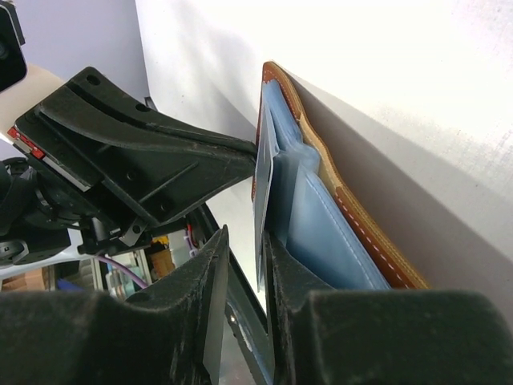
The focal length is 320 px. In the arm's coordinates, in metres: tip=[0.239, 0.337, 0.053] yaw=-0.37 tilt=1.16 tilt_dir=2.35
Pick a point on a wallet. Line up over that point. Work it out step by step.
Wallet: pixel (316, 216)
Going straight down, the gripper lands at: (314, 216)
Error right in the image ≈ 0.040 m
Error up in the image ≈ 0.030 m
Image right, in the arm's axes = (cos(yaw), sin(yaw)) = (cos(-0.37), sin(-0.37)) = (0.932, -0.362)
Image up, in the arm's axes = (-sin(yaw), cos(yaw)) = (0.362, 0.932)
Move = error right × image right + error up × image up = 0.040 × (0.932, -0.362) + 0.030 × (0.362, 0.932) = (0.048, 0.013) m
New position = tip + move = (0.239, 0.337) + (0.048, 0.013) = (0.287, 0.350) m
Length of the move = √(0.048² + 0.013²) = 0.050 m
Already lined up (within 0.02 m)? 0.050 ≥ 0.02, so no
